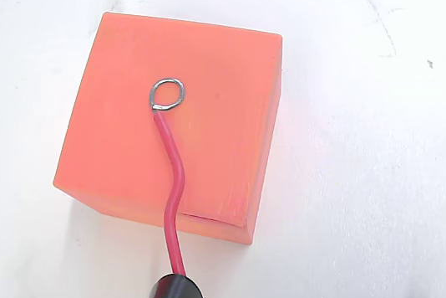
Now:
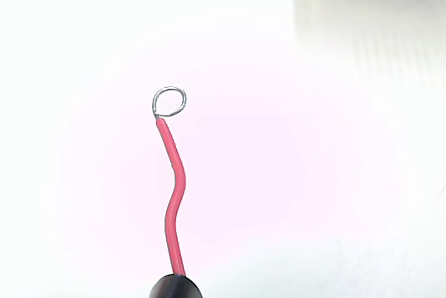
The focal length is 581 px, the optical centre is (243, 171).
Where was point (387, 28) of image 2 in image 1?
out of view
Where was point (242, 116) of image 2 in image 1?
out of view
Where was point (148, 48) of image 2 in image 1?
out of view
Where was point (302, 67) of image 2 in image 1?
out of view
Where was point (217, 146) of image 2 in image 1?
out of view
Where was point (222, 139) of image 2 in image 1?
out of view
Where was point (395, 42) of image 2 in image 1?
out of view
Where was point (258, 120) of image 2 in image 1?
out of view
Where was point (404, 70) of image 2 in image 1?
out of view
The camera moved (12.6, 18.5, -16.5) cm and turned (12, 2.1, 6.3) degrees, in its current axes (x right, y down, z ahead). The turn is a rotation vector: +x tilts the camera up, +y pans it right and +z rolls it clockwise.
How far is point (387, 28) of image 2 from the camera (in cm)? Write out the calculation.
Same point in image 1: out of view, so can't triangulate
Depth ≈ 24.5 cm
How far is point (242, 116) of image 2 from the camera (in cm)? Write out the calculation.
Same point in image 1: out of view, so can't triangulate
Depth ≈ 22.8 cm
